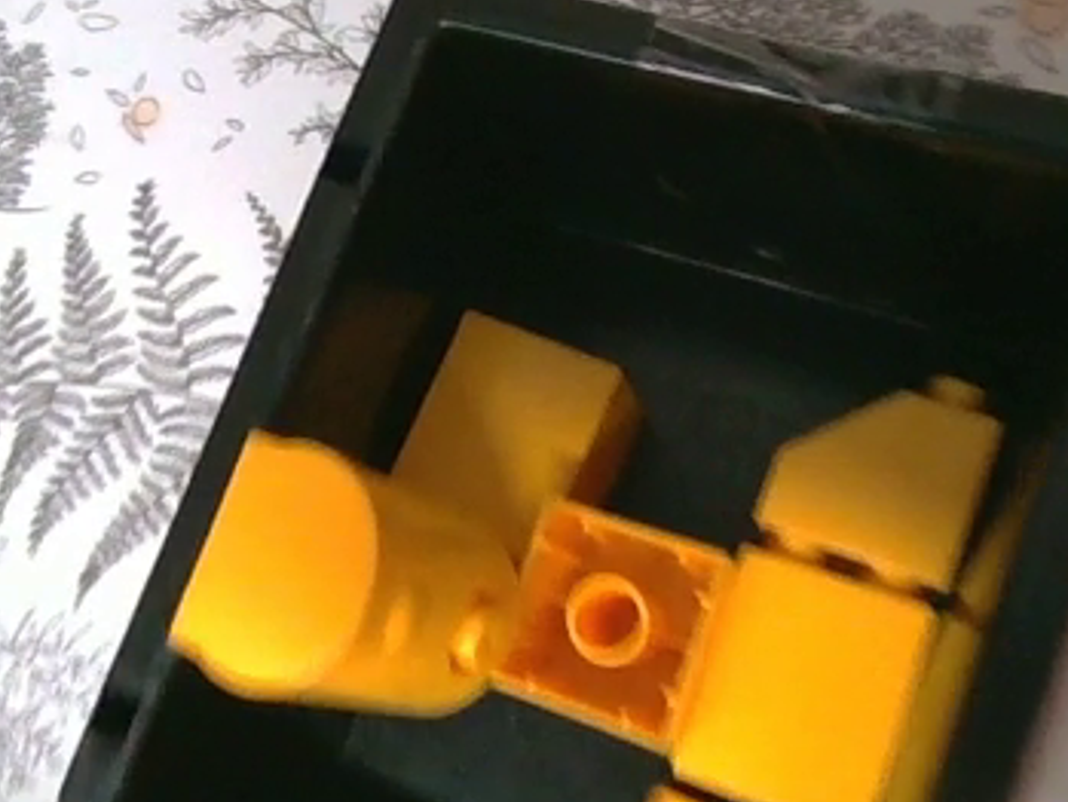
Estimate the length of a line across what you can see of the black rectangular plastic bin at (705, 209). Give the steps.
True span ≈ 11.9 cm
Opposite edges: (205, 441), (1039, 717)
Span in pixels = √((1039 − 205)² + (717 − 441)²) = 878 px
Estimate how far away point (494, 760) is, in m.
0.233
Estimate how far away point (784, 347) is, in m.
0.234
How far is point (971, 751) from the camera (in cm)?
14.2
